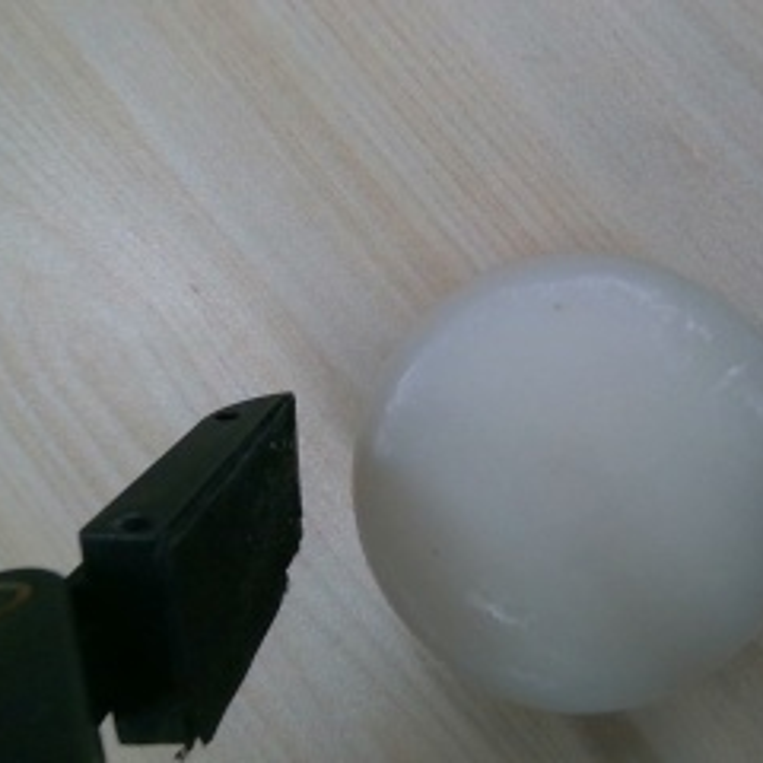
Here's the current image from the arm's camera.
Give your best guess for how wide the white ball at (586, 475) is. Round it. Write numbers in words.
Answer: Six centimetres.
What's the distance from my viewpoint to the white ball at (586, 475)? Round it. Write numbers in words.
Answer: Nine centimetres.
